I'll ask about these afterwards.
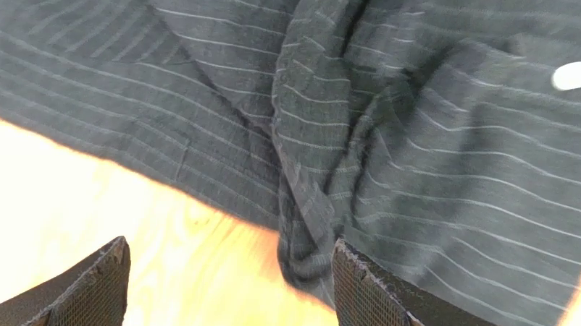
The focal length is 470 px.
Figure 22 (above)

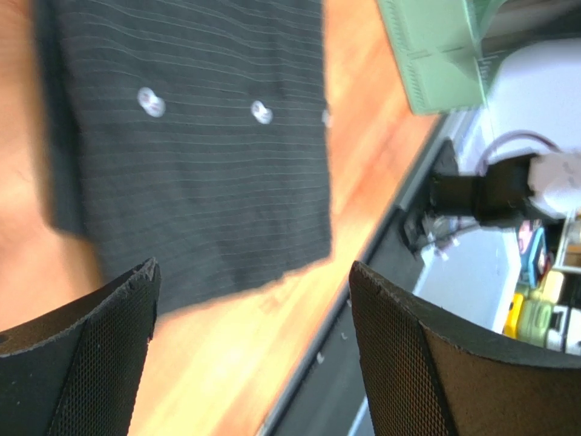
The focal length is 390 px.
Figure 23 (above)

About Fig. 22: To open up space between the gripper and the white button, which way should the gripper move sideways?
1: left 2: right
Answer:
1
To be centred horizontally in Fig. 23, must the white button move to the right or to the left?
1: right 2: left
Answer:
1
